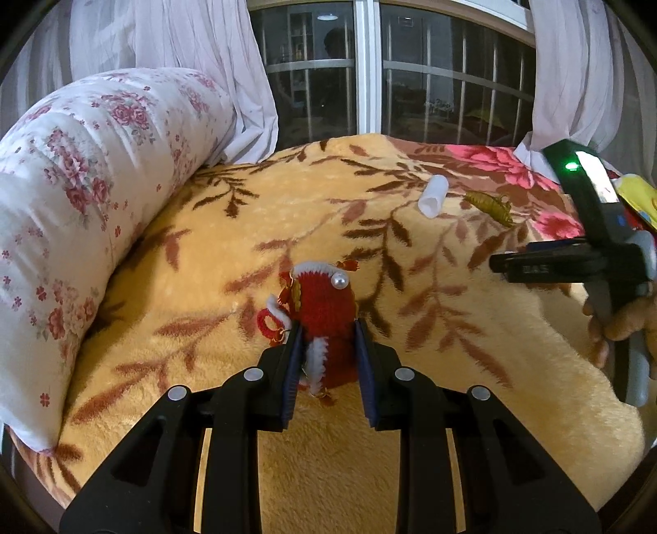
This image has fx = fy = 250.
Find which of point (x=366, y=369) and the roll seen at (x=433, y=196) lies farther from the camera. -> Looks like the roll seen at (x=433, y=196).
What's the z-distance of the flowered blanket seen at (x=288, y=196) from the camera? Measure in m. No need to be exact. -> I'd say 0.35 meters.
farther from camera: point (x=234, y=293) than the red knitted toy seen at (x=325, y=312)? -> yes
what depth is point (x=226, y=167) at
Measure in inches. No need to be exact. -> About 18 inches from the camera.
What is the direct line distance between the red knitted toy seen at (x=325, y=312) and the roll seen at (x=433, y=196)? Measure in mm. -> My estimate is 244 millimeters.
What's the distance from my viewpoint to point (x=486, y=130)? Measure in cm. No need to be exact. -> Looks like 57 centimeters.
